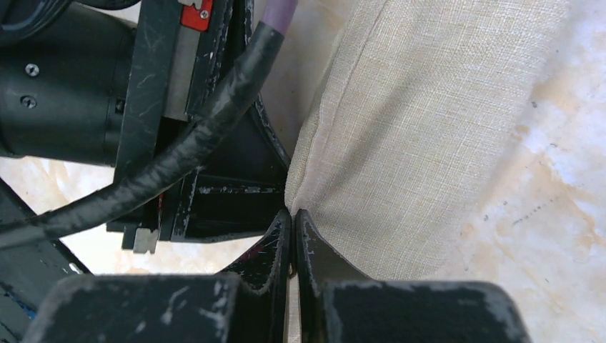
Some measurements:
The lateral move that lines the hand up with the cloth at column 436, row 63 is 6.3 cm to the right.
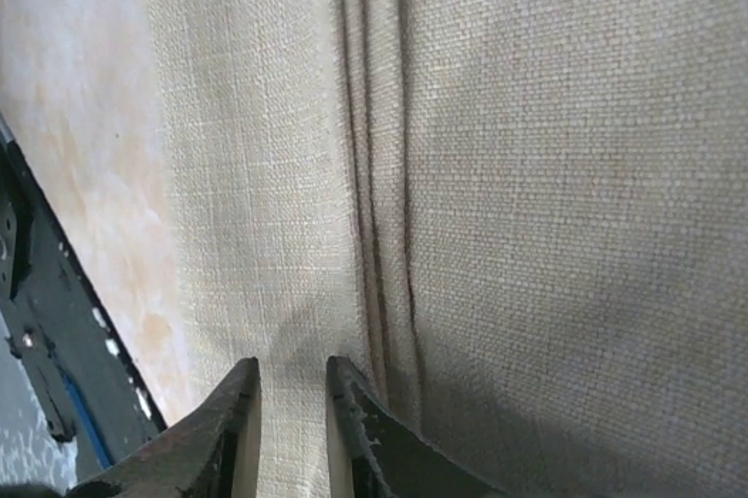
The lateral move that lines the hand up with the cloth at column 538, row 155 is 4.2 cm to the right.
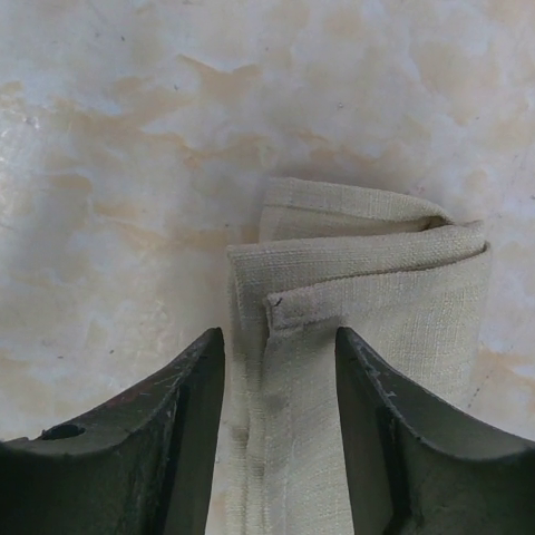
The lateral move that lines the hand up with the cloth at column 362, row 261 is 2.5 cm to the right.
